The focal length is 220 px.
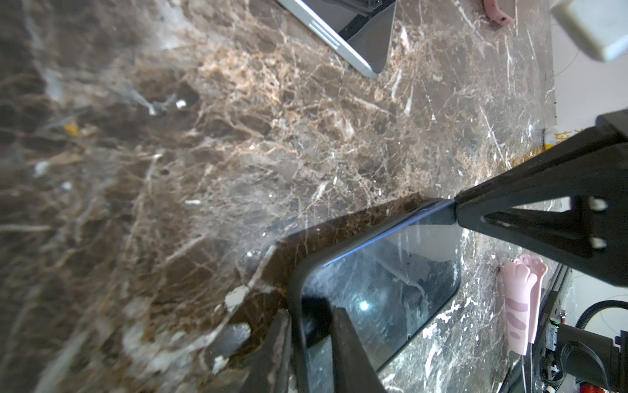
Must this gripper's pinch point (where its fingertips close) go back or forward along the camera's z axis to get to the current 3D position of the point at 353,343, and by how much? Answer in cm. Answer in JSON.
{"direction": "back", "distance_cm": 2.2}

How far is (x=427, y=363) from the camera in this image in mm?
165

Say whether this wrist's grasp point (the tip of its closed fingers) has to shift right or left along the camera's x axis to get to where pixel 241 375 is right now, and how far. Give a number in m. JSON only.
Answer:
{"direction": "left", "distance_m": 0.027}

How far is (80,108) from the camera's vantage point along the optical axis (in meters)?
0.06

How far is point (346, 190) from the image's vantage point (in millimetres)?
121

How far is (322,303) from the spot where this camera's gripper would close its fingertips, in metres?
0.01

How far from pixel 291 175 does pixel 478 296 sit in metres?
0.23

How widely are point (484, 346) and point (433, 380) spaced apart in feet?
0.34

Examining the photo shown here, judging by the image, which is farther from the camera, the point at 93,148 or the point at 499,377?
the point at 499,377

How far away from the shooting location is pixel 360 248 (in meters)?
0.11

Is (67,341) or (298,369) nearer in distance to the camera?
(67,341)

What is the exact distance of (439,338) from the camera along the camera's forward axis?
0.572 ft

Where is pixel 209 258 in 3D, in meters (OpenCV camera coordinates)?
(-0.038, 0.021, 0.082)

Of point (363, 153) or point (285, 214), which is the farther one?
point (363, 153)

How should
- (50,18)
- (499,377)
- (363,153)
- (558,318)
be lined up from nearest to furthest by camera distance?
1. (50,18)
2. (363,153)
3. (499,377)
4. (558,318)

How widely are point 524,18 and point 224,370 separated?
522 mm

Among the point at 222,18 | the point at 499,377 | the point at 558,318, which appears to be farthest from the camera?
the point at 558,318

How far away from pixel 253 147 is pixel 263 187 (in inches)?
0.64

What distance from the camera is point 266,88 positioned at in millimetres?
95

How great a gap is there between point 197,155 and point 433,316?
178 millimetres

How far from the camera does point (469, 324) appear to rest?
8.13 inches

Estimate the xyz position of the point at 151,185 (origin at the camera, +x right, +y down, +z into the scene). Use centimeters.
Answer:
(-5.3, -0.3, 7.2)

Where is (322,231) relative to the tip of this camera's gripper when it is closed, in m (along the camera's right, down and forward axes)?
(0.007, -0.034, 0.017)

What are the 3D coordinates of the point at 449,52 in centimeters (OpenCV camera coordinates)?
(12.1, -11.7, 19.1)

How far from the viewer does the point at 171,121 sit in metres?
0.08

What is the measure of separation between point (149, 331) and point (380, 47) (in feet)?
0.54

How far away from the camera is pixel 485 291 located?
229 millimetres
